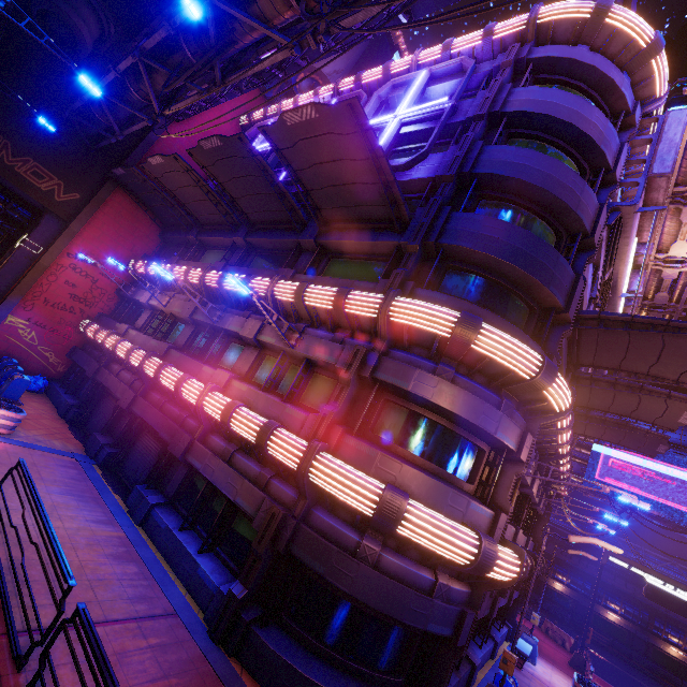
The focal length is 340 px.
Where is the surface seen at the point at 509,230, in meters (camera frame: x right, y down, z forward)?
(4.95, -3.38, 10.26)

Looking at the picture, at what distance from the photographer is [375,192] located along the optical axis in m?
11.2

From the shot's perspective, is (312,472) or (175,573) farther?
(175,573)

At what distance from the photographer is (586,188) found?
11.3m

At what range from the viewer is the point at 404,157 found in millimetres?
15078

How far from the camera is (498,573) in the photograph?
7.98 meters

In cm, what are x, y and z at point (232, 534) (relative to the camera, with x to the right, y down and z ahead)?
(-322, 553, 997)

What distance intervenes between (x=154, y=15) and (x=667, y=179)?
22.9 meters

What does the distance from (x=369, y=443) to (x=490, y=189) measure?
9.20 m

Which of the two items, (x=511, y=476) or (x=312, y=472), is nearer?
(x=312, y=472)

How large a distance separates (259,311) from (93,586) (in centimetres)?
949

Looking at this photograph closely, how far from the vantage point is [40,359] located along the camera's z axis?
785 inches

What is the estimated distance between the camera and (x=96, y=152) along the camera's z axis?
21.6 meters

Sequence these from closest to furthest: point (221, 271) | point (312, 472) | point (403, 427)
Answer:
point (312, 472)
point (403, 427)
point (221, 271)

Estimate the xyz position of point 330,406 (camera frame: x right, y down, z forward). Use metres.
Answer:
(-0.36, 1.71, 9.34)

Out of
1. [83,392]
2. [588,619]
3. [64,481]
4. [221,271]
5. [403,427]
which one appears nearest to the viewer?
[403,427]

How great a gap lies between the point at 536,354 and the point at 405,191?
8.12 meters

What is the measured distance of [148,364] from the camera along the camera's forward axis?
14562 mm

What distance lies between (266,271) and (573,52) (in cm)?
1403

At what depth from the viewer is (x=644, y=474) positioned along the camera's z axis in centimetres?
2378

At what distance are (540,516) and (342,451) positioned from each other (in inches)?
734

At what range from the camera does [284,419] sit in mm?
10172

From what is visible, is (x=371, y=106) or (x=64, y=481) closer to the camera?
(x=64, y=481)
